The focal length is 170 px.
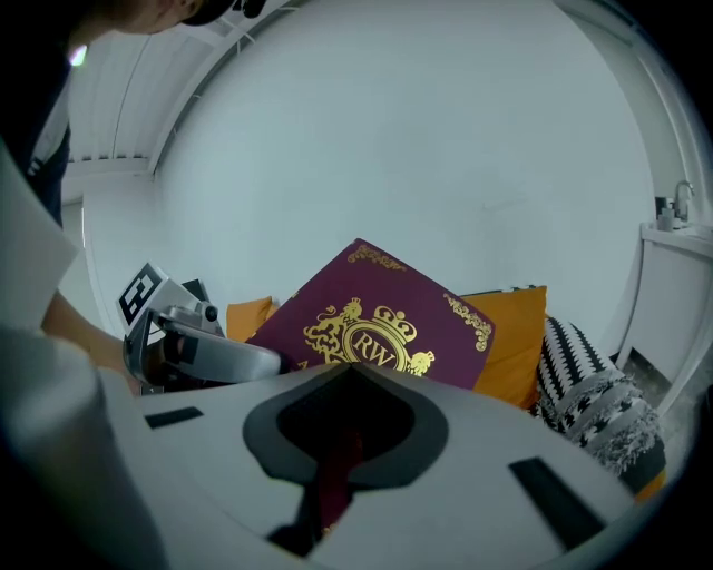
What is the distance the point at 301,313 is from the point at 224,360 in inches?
2.56

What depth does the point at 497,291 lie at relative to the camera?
505mm

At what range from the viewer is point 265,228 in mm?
777

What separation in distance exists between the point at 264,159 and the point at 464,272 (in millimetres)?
1022

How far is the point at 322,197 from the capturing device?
24.86 inches

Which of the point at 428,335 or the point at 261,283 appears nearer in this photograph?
the point at 428,335

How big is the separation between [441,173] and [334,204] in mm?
407

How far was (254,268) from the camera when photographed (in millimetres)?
892

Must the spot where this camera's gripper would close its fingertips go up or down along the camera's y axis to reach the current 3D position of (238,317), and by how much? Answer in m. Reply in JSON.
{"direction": "down", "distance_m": 0.153}

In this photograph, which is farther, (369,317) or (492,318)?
(492,318)

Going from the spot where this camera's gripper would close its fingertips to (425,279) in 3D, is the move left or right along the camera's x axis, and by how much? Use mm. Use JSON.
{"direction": "right", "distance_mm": 68}

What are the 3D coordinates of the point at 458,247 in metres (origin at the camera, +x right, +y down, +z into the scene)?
(0.362, -0.123, 0.519)

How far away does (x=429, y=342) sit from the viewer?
11.1 centimetres

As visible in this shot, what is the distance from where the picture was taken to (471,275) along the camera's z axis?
20.77 inches

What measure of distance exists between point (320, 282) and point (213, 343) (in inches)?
3.66

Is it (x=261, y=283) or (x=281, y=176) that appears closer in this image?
(x=281, y=176)

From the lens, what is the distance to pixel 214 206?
0.88 meters

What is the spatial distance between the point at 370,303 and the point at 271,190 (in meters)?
0.84

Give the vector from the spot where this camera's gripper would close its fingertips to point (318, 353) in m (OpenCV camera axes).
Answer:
(-0.019, -0.003, 0.006)

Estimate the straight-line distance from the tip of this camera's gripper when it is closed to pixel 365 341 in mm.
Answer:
21

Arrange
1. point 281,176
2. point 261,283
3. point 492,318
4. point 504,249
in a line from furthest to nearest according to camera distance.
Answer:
point 261,283 > point 281,176 > point 504,249 > point 492,318

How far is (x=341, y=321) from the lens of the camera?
124 mm

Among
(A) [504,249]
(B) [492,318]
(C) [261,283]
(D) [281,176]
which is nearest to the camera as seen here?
(B) [492,318]

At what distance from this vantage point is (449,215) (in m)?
0.50

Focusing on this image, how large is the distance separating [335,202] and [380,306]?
23.82 inches

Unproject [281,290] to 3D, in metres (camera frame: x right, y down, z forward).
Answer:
(-0.393, 0.037, 0.860)

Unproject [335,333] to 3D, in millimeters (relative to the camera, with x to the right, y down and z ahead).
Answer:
(-13, 37, 119)
